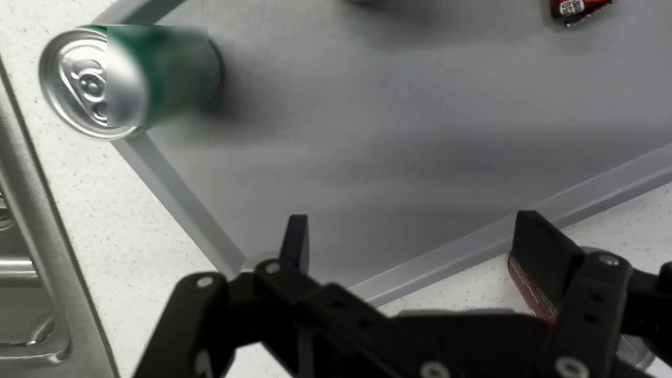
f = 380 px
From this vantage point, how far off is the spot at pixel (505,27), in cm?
25.9 centimetres.
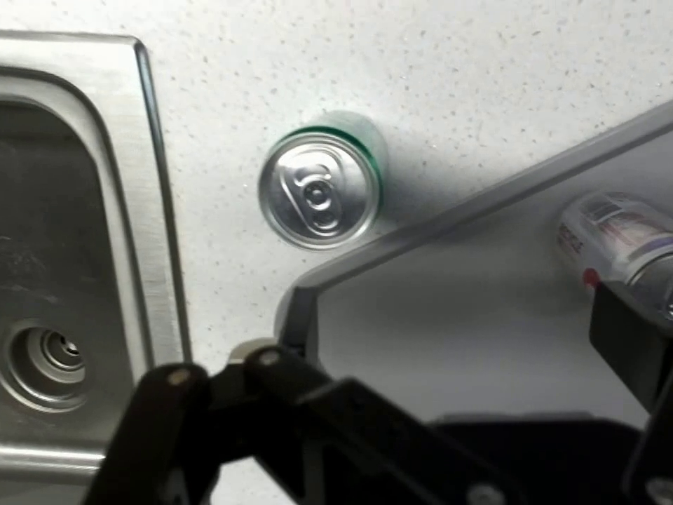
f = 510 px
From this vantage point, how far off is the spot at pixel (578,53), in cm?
28.5 centimetres.
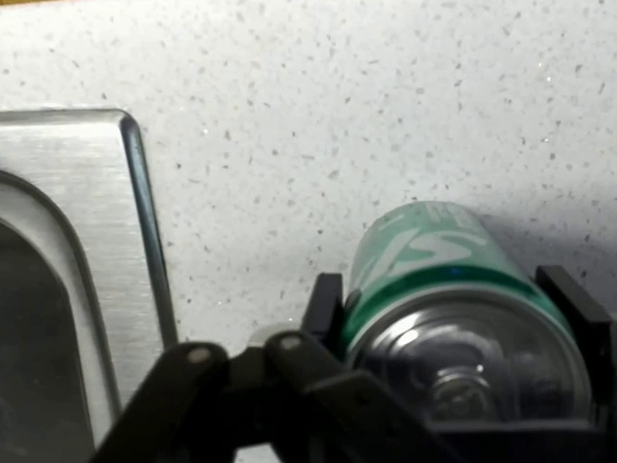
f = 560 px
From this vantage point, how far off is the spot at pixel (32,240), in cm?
25.1 centimetres.
